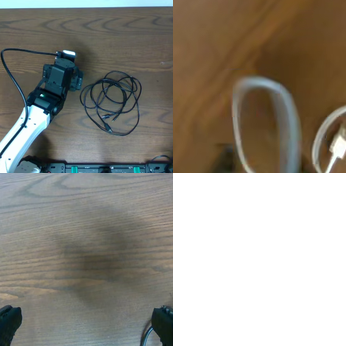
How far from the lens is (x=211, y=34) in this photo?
33.2 centimetres

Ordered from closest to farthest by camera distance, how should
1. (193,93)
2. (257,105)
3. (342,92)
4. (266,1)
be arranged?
(342,92), (257,105), (193,93), (266,1)

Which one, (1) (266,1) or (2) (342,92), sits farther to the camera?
(1) (266,1)

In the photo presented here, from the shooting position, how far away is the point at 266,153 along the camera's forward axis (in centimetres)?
25.1

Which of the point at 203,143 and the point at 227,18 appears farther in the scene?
the point at 227,18

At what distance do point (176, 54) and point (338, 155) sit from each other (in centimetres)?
24.7

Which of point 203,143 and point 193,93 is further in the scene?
point 193,93

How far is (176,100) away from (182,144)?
5.9cm

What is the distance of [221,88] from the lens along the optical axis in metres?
0.295

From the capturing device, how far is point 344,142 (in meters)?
0.233

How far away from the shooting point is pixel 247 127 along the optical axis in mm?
268

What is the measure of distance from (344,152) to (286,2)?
7.79 inches

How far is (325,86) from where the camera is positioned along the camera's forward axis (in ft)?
0.849

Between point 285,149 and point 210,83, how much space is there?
0.124 meters

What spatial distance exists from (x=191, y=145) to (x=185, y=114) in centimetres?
4.1

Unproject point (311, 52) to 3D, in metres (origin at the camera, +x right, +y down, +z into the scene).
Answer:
(0.060, -0.039, 0.278)

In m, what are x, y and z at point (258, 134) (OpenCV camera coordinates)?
(-0.001, 0.052, 0.261)

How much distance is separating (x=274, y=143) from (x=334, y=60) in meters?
0.112

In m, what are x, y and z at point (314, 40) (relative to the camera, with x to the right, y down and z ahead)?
(0.065, -0.054, 0.282)

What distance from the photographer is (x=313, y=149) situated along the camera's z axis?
0.239m

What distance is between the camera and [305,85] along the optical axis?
0.266 meters

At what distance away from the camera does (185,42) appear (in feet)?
1.115

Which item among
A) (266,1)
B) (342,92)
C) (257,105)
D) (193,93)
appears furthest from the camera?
(266,1)
